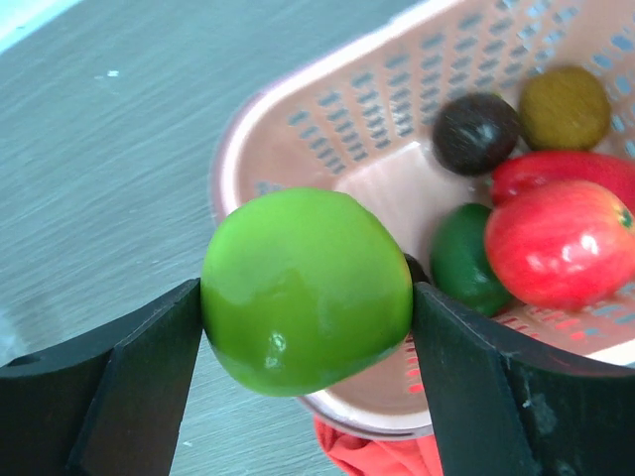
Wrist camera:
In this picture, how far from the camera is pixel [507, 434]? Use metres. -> Around 0.075 m.
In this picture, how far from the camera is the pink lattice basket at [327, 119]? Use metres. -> Around 0.245 m.
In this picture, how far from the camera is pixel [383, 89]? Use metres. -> Around 0.250 m.
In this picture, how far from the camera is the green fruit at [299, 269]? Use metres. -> Around 0.118 m.
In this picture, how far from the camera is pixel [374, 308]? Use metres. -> Around 0.121 m.
